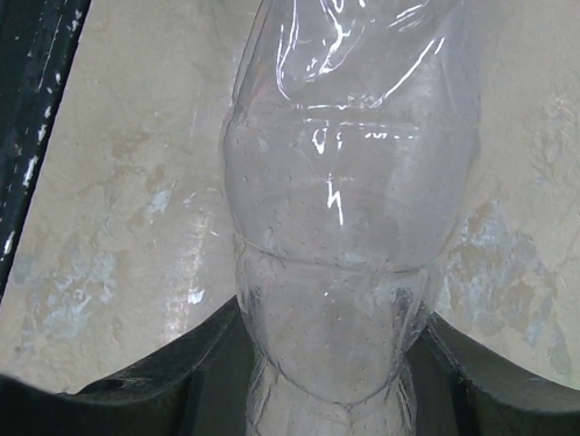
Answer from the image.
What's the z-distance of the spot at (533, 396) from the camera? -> 6.1 centimeters
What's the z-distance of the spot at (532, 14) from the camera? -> 28.3 centimeters
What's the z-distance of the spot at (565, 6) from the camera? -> 28.3 centimeters
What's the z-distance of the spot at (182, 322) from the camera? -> 27.0 centimeters
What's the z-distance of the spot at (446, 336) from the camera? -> 9.7 centimeters
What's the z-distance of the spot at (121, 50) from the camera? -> 28.9 centimeters
